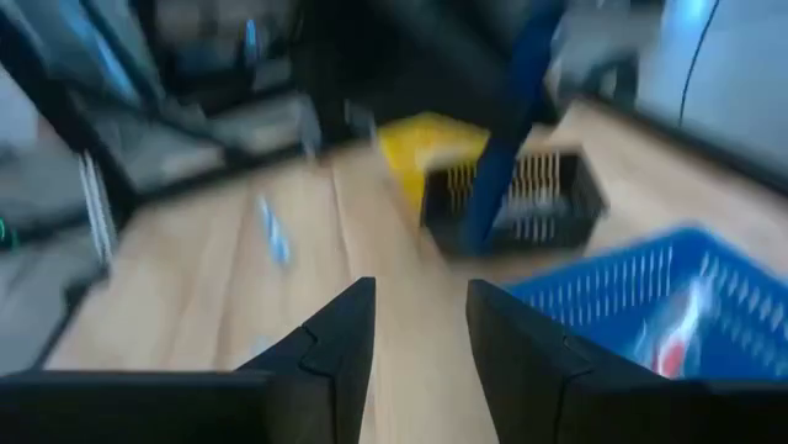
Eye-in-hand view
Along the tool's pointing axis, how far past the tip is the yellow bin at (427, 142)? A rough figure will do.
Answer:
45 cm
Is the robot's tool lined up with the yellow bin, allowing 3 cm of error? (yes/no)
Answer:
no
